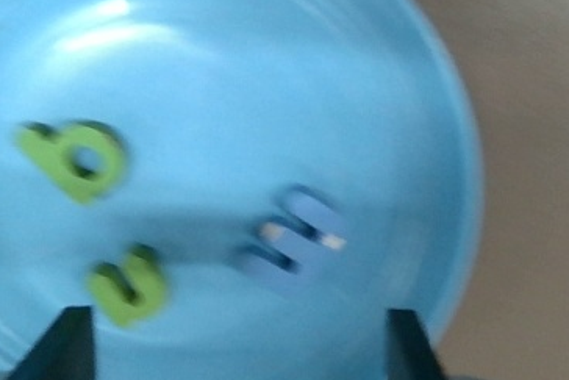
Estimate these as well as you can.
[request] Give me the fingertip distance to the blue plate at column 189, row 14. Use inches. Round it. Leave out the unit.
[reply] 4
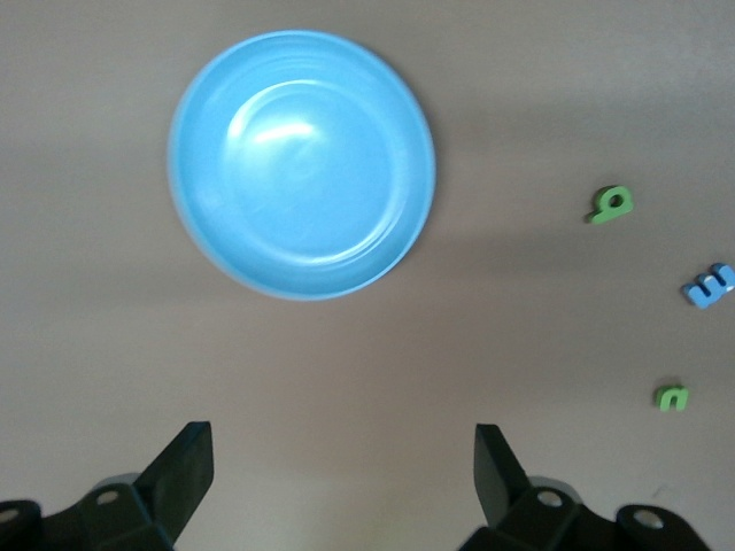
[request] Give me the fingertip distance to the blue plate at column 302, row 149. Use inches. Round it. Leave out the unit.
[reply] 10
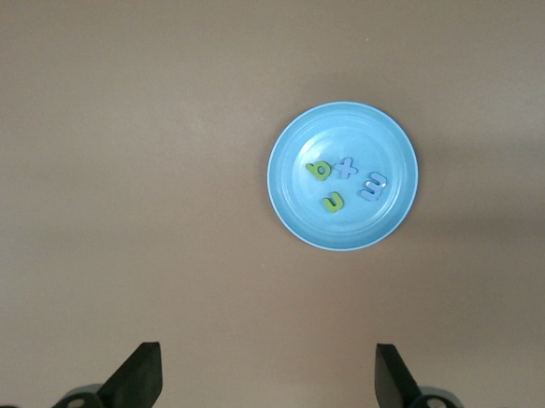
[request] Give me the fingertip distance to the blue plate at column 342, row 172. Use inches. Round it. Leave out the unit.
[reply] 15
